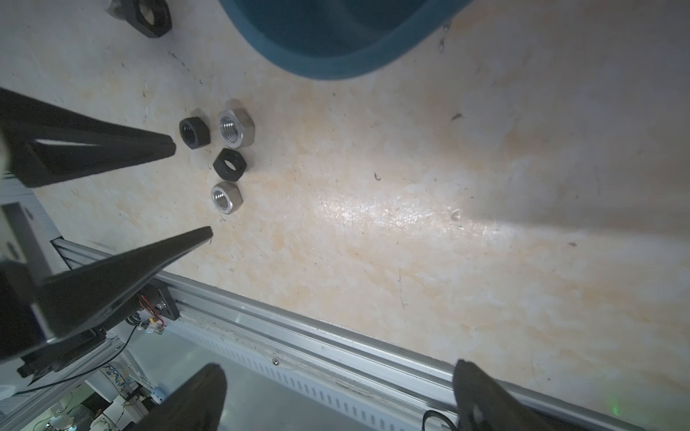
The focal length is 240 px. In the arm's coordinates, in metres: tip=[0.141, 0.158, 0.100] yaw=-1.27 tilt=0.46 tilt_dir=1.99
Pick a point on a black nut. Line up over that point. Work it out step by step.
Black nut: at (228, 156)
Where the gripper would land: (400, 246)
Error right in the picture: about -0.133 m
Error up in the picture: about 0.046 m
Picture right, in the arm's axes = (cos(yaw), sin(yaw)) = (cos(-1.27), sin(-1.27)) = (0.296, -0.955)
Picture up, in the arm's axes = (-sin(yaw), cos(yaw)) = (0.955, 0.296)
Move = error right * picture right + error up * picture up = -0.133 * (0.296, -0.955) + 0.046 * (0.955, 0.296) = (0.005, 0.141) m
New position = tip + move = (0.141, 0.158) + (0.005, 0.141) = (0.146, 0.299) m
Length of the move = sqrt(0.005^2 + 0.141^2) = 0.141 m
Already lined up (within 0.02 m)? 0.141 >= 0.02, so no
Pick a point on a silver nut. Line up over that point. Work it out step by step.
Silver nut: at (235, 124)
Where the gripper would land: (400, 246)
Error right in the picture: about -0.125 m
Error up in the picture: about 0.066 m
Picture right, in the arm's axes = (cos(yaw), sin(yaw)) = (cos(-1.27), sin(-1.27)) = (0.296, -0.955)
Picture up, in the arm's axes = (-sin(yaw), cos(yaw)) = (0.955, 0.296)
Move = error right * picture right + error up * picture up = -0.125 * (0.296, -0.955) + 0.066 * (0.955, 0.296) = (0.026, 0.139) m
New position = tip + move = (0.141, 0.158) + (0.026, 0.139) = (0.167, 0.297) m
Length of the move = sqrt(0.026^2 + 0.139^2) = 0.141 m
Already lined up (within 0.02 m)? 0.141 >= 0.02, so no
